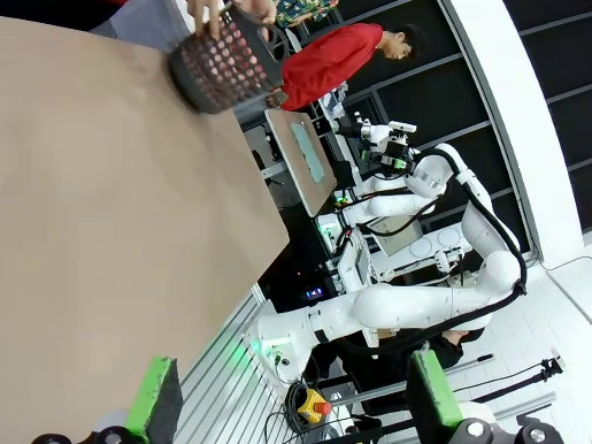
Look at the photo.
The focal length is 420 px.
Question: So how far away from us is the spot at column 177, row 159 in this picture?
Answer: 0.80 m.

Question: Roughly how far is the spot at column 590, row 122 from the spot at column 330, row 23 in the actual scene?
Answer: 2.74 m.

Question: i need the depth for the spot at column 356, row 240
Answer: 2.70 m.

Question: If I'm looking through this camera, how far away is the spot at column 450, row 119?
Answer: 3.86 m.

